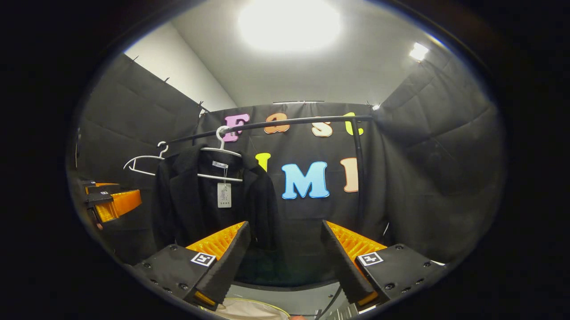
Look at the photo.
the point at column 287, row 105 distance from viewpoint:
1249 millimeters.
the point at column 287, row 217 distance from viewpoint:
915 millimeters.
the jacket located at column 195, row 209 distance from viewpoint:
316 millimeters.
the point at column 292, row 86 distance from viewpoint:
2036 millimeters.
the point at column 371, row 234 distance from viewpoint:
825 millimeters.
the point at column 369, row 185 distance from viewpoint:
941 millimeters.
